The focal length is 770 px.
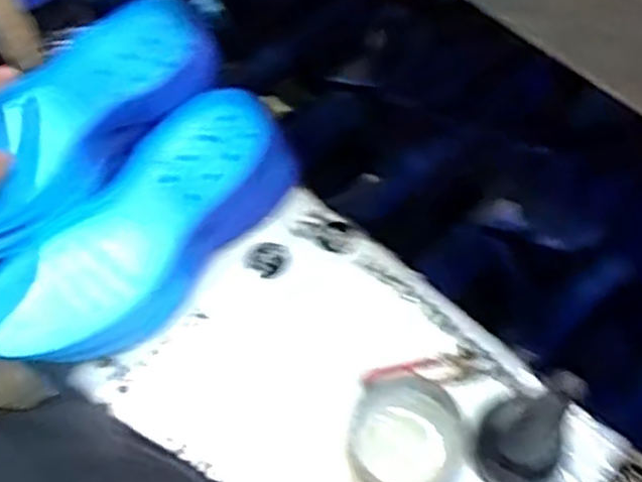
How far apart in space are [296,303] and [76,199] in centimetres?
19.1

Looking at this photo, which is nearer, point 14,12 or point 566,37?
point 566,37

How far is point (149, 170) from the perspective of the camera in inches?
23.90

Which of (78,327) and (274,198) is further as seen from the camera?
(274,198)

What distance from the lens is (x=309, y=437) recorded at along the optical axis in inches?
22.84

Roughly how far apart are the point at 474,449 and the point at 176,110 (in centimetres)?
34.1

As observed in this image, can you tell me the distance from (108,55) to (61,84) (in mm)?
44

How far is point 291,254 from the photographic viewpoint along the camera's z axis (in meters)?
0.64

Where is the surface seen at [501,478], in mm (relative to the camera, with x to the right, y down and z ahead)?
(129, 169, 551)

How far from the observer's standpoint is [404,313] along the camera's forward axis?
2.003 feet

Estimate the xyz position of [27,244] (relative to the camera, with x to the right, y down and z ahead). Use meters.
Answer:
(-0.226, 0.003, 0.595)

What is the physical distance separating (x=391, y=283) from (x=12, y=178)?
307 millimetres

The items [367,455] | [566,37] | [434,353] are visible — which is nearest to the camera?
[566,37]

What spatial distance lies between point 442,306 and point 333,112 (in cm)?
24.7

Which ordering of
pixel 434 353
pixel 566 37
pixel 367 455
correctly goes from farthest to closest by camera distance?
pixel 434 353 → pixel 367 455 → pixel 566 37

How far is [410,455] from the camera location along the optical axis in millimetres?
533

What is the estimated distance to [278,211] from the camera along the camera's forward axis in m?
0.66

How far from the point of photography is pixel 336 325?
2.006ft

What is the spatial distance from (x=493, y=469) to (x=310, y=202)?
260 mm

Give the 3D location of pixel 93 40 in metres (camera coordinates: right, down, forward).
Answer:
(-0.178, -0.156, 0.605)

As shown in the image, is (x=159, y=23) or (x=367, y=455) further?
(x=159, y=23)

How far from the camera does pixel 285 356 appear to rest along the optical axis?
0.60 meters

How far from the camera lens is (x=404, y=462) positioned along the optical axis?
0.53m
